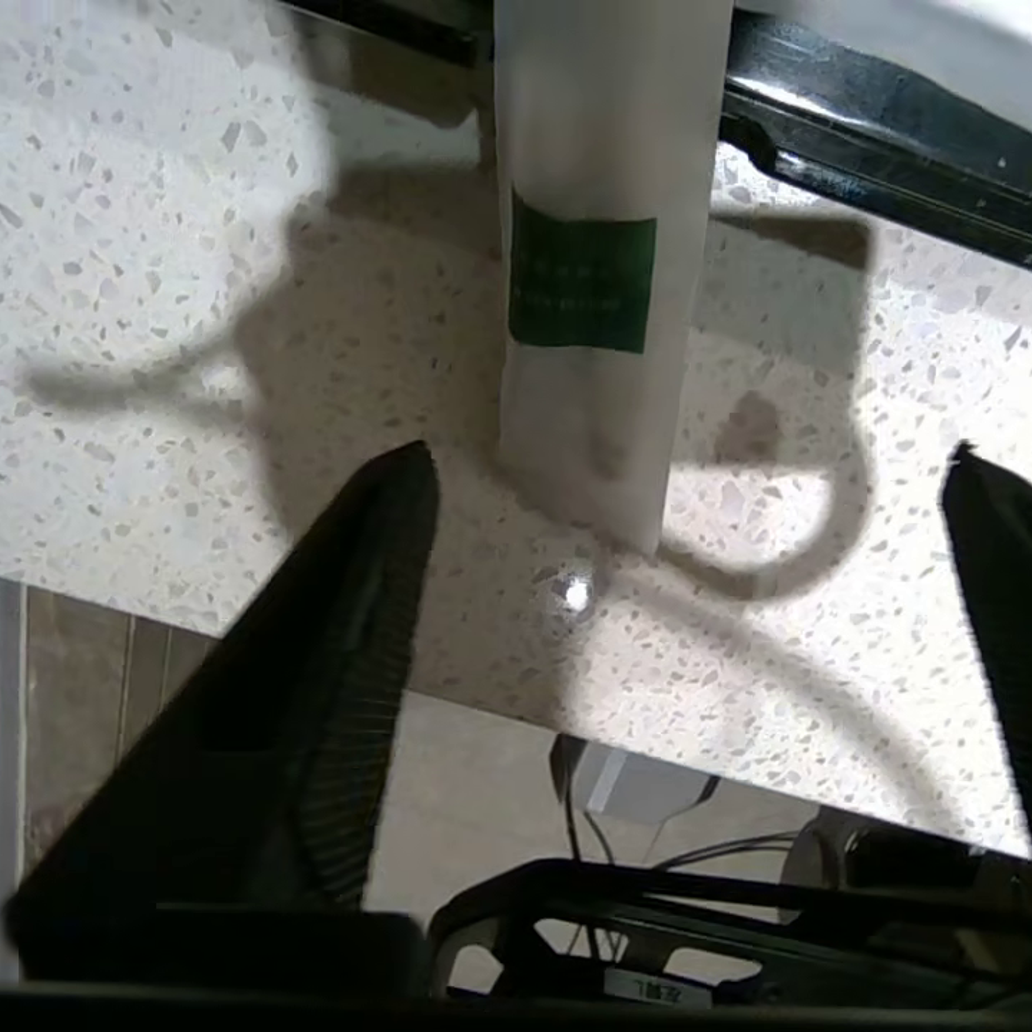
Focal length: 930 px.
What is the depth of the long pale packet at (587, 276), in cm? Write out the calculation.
Real span ≈ 3.2 cm
Endpoints: (506, 276), (697, 276)
Span in the image = 697 - 506 = 191 px
Depth = focal length * real span / span in the image = 930 * 3.2 / 191 = 15.6 cm
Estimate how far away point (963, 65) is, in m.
0.154
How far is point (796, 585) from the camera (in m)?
0.227
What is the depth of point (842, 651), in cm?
23.6
